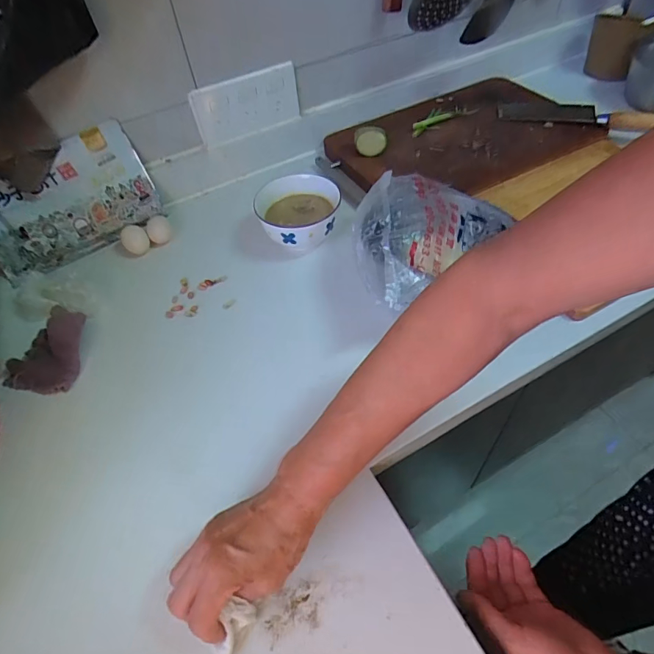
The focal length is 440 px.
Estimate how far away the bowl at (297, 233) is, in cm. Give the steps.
Edge pixels: (253, 203), (340, 203)
Actual size ~ 13.3 cm
Size in pixels = 340 - 253 = 87 px
Depth = focal length * actual size / size in pixels = 440 * 13.3 / 87 = 67.3 cm
